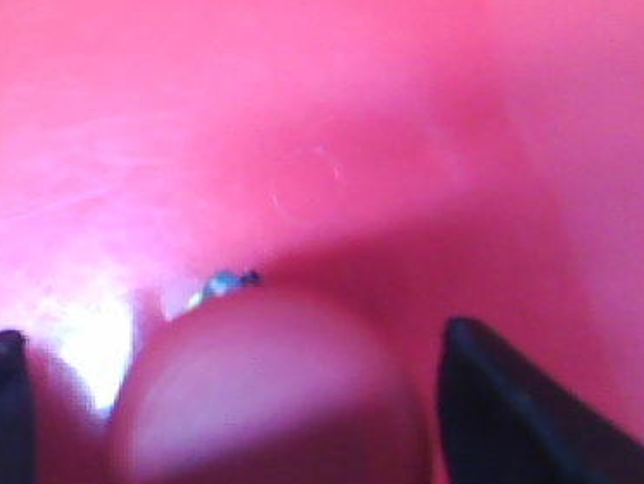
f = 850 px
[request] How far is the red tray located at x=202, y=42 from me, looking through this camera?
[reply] 17.5 centimetres.
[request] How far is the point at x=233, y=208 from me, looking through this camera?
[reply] 17.3 centimetres.
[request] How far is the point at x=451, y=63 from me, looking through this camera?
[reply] 17.8 centimetres.
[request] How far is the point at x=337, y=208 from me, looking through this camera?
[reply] 17.4 centimetres.
